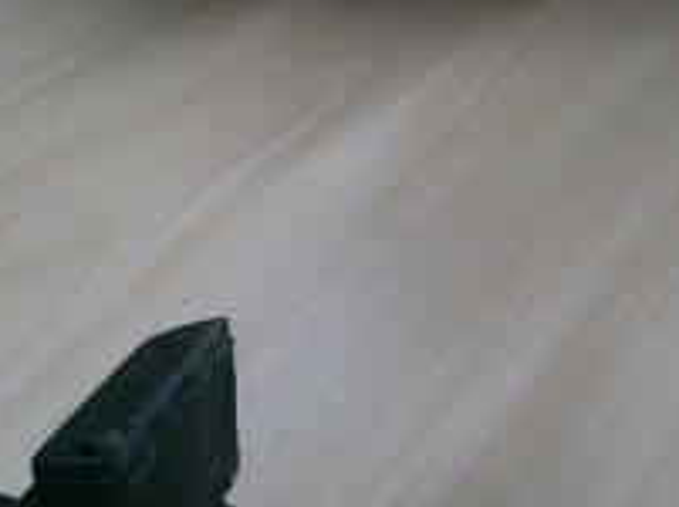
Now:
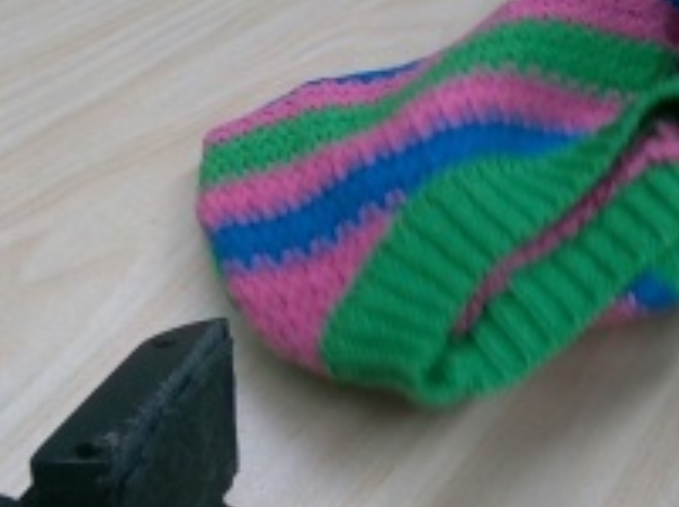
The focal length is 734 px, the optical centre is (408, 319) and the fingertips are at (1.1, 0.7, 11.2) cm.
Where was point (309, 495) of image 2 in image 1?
[301, 502]
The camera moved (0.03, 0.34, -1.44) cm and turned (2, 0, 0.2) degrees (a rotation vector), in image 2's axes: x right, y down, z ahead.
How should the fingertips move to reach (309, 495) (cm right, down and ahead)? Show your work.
In image 1: (301, 502)
Lens distortion: small
Corrected for the turn = (301, 502) rotated by (-2, 0, -0.2) degrees = (301, 530)
Disparity in y = 530 − 495 = 35 px
Pixels from centre = 530 − 319 = 211 px
Depth = (focal length × move down − pixels from centre × move ahead) / disparity = (734 × 0.34 − 211 × (-1.44)) / 35 = (249.56 − (-303.84)) / 35 = 553.4 / 35 = 15.8 cm
Right of the camera = (x − centre x) × depth / focal length = (309 − 408) × 15.8 / 734 = -2.1 cm
Down from the camera = (y − centre y) × depth / focal length = (495 − 319) × 15.8 / 734 = 3.8 cm
Offset = (right, down, depth) − fingertips = (-2.1, 3.8, 15.8) − (1.1, 0.7, 11.2) = (-3.2, 3.1, 4.6) cm
Between the fingers? no
